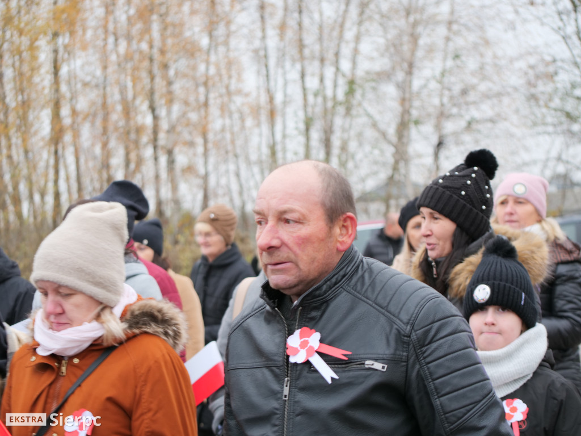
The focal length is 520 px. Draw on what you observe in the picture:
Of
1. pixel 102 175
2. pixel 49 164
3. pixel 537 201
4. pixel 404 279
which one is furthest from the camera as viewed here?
pixel 102 175

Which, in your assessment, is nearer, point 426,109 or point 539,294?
point 539,294

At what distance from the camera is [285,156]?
55.0 ft

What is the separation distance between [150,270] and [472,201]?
229cm

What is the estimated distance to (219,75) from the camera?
15.4 m

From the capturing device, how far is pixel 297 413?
1.61m

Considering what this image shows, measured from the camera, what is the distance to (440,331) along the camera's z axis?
1544mm

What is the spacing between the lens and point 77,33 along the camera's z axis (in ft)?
35.8

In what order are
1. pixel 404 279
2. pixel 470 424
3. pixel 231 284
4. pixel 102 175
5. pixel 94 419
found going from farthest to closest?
pixel 102 175 > pixel 231 284 > pixel 94 419 > pixel 404 279 > pixel 470 424

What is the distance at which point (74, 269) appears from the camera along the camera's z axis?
2271 mm

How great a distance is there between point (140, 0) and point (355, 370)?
1330cm

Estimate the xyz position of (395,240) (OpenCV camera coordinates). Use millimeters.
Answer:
(1528, 335, 7660)

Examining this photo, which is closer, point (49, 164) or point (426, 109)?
point (49, 164)

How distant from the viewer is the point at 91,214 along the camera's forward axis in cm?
244

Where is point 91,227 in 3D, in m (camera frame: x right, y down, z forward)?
(-0.91, 0.04, 2.40)

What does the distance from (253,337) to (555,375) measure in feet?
4.75

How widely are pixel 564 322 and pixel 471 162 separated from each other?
105cm

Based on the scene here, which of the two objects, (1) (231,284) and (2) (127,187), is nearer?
(2) (127,187)

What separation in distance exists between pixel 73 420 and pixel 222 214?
328cm

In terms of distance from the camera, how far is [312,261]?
171 cm

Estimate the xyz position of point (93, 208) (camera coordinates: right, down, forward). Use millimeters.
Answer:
(-947, -45, 2521)

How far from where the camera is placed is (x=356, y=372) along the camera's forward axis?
1.56m

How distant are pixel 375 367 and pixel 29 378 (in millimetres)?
1587
